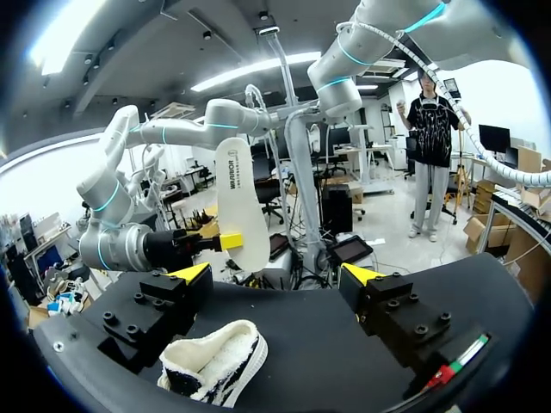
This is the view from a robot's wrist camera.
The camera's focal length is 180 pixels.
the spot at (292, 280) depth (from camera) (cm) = 119
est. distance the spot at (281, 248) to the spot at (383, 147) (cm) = 350
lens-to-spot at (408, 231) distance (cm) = 164
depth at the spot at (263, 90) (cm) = 465
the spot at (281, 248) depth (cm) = 126
